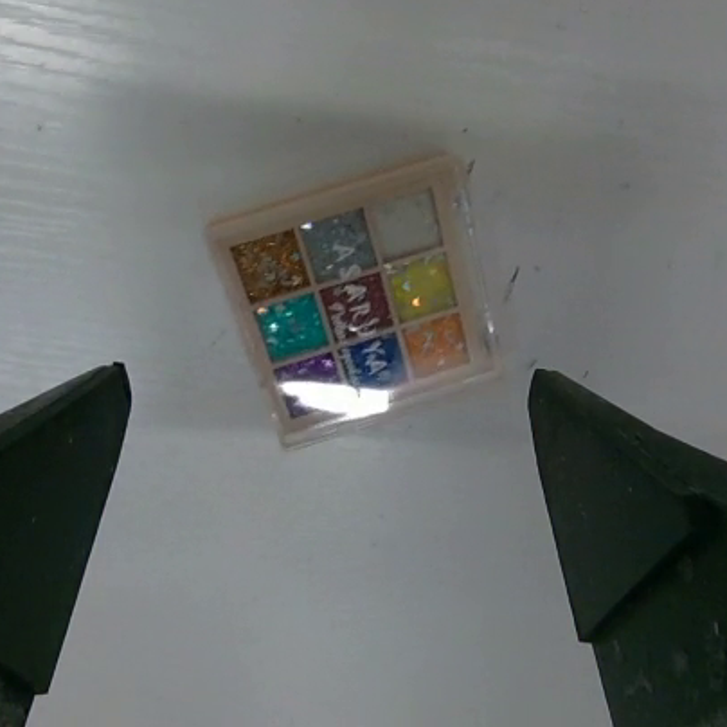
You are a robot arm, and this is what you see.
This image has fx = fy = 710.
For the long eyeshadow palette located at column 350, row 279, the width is 6.9 centimeters.
